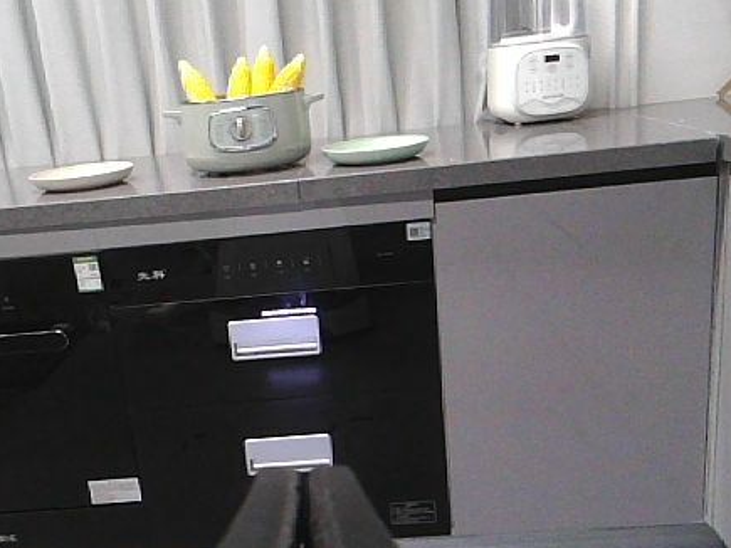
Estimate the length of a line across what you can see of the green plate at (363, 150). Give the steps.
Physical size ≈ 18.4 cm
Endpoints: (323, 150), (424, 150)
Size in the image = 424 - 323 = 101 px
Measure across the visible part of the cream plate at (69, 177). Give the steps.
Physical size ≈ 18.2 cm
Endpoints: (31, 182), (131, 171)
Size in the image = √((131 - 31)² + (182 - 171)²) = 101 px
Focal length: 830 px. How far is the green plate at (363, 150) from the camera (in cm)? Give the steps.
Distance = focal length × physical size / size in the image = 830 × 18.4 / 101 = 151.2 cm
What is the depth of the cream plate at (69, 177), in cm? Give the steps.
Distance = focal length × physical size / size in the image = 830 × 18.2 / 101 = 149.6 cm
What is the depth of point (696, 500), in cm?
157.1
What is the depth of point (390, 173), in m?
1.391
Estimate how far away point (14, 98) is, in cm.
201.7
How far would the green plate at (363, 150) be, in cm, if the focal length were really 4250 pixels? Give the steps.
Distance = focal length × physical size / size in the image = 4250 × 18.4 / 101 = 774.3 cm
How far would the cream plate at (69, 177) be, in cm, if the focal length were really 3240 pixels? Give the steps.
Distance = focal length × physical size / size in the image = 3240 × 18.2 / 101 = 583.8 cm
